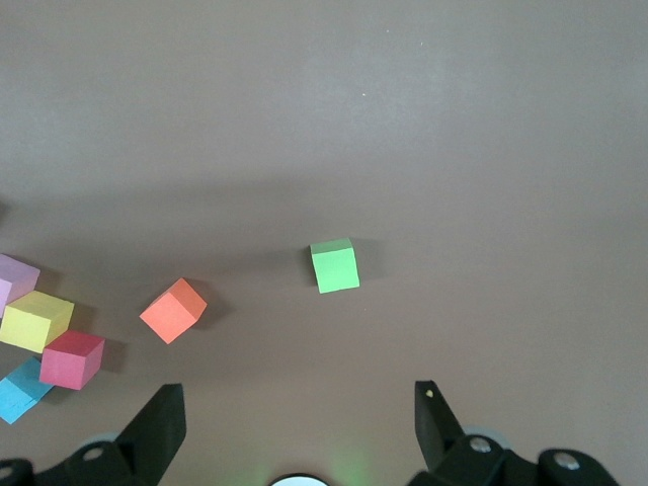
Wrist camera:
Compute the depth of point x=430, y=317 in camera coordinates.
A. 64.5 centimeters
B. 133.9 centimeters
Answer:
A
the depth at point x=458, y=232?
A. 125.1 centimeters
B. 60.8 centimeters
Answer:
B
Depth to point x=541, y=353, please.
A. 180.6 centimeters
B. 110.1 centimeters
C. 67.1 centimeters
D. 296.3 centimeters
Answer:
C
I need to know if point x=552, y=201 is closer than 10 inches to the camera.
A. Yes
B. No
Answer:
B
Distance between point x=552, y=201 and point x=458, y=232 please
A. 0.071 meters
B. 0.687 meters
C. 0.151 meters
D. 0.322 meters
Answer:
C
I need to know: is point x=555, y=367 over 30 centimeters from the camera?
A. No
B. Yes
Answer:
B
